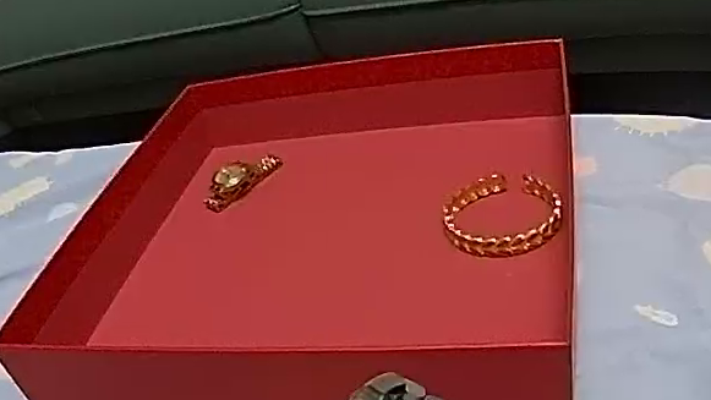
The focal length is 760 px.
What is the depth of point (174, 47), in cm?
104.0
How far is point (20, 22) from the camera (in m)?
1.158
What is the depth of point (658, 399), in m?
0.252
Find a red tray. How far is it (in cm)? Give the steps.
Location: (255, 313)
Edges: (69, 233), (574, 241)
Apparent size = sqrt((574 - 69)^2 + (241 - 233)^2) = 505 px
True size ≈ 24.6 cm
Depth = focal length * true size / apparent size = 760 * 24.6 / 505 = 37.0 cm
